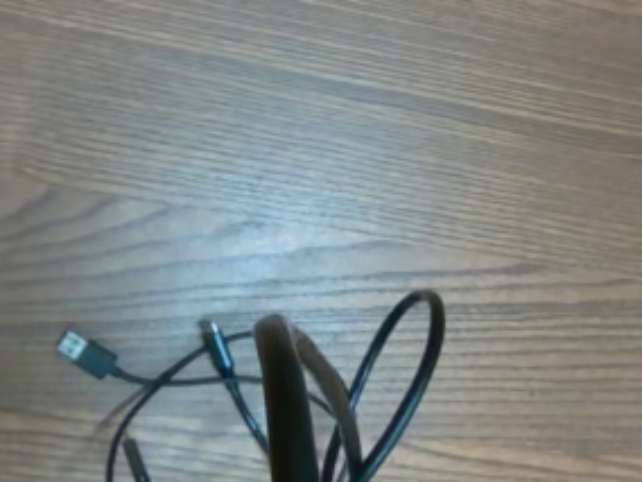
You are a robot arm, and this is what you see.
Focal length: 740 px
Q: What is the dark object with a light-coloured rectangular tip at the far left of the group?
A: It is a USB connector at the end of a cable.
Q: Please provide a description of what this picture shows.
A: The picture shows several dark objects, including cables with connectors and a thick curved band, at the lower part of a brown wood-grain surface.
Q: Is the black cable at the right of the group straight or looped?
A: It is looped.
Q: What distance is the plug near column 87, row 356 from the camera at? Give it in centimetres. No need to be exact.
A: 40 centimetres
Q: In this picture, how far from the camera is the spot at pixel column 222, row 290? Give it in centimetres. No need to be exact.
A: 42 centimetres
